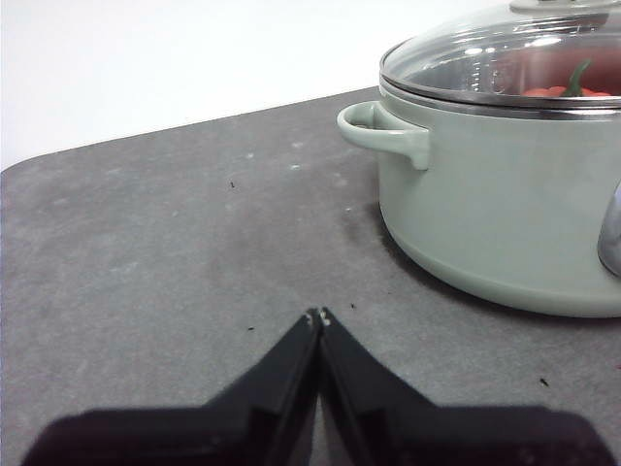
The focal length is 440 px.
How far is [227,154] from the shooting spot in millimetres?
610

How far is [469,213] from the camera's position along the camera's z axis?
248 mm

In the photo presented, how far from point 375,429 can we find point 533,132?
18.7 cm

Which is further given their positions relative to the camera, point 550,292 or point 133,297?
point 133,297

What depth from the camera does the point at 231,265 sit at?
1.248 ft

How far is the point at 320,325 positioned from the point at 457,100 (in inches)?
6.29

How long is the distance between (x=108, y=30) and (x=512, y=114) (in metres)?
0.655

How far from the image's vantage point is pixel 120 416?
57 millimetres

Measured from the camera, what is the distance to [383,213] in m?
0.343

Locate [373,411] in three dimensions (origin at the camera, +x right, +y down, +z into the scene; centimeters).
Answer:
(0.8, 2.6, 6.6)

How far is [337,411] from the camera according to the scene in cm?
9.3

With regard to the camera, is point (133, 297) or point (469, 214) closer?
point (469, 214)

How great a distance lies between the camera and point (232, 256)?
1.286ft

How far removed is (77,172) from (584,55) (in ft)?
2.054

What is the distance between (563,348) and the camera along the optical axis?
25.8 centimetres

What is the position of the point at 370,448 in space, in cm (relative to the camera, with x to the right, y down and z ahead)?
(0.8, 3.2, 6.6)

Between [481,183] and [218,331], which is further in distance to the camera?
[218,331]
